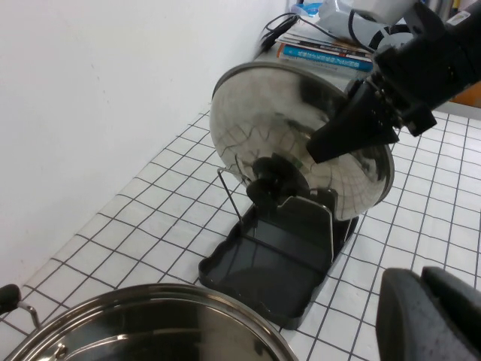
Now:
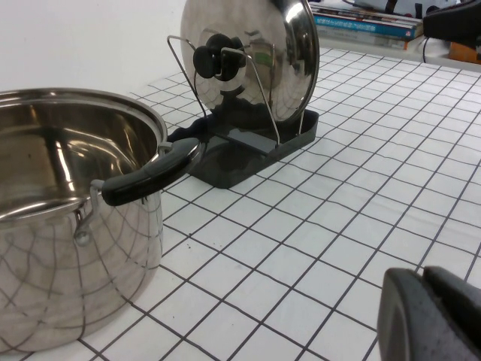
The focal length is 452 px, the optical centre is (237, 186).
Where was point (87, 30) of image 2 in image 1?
[99, 137]
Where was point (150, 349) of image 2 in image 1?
out of view
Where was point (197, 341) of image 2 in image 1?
out of view
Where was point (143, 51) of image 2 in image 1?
[147, 134]
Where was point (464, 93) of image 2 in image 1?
[462, 151]
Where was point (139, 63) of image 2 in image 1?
[143, 147]
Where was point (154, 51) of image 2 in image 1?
[156, 129]
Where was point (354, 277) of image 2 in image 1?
out of view
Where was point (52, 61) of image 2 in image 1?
[67, 182]
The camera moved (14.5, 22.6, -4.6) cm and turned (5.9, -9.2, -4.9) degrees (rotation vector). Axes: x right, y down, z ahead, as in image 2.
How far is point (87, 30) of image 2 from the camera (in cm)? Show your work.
In image 1: (99, 137)
Lens distortion: small
Corrected for the turn = (99, 137) rotated by (-5.9, 9.2, 4.9) degrees = (178, 177)
Disparity in y = 177 − 30 = 147 px
Pixels from centre = 177 − 186 = -9 px
Depth = (focal length × move down − pixels from centre × move ahead) / disparity = (452 × 22.6 − (-9) × (-4.6)) / 147 = (10215.2 − 41.4) / 147 = 10173.8 / 147 = 69.2 cm
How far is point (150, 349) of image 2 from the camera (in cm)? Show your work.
In image 1: out of view, so can't triangulate
Estimated depth ≈ 34.7 cm
